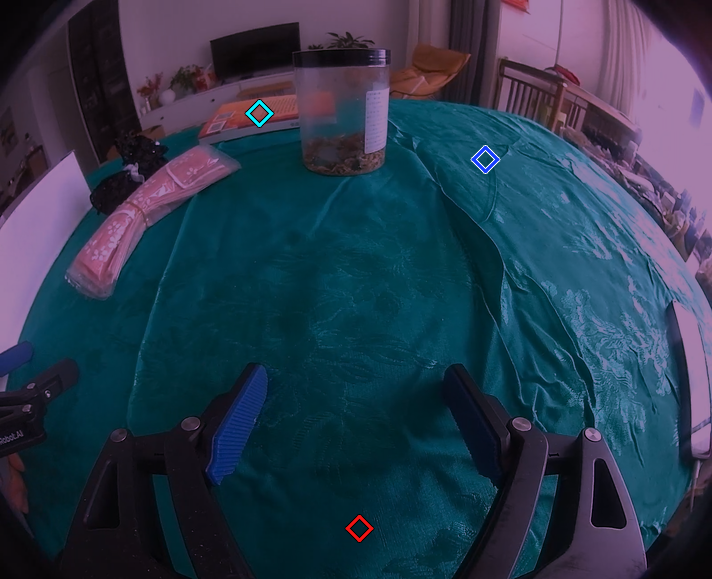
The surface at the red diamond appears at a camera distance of 0.078 m.
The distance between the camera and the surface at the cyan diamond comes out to 0.330 m.
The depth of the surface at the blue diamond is 0.266 m.
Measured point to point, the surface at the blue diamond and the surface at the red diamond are 0.347 m apart.
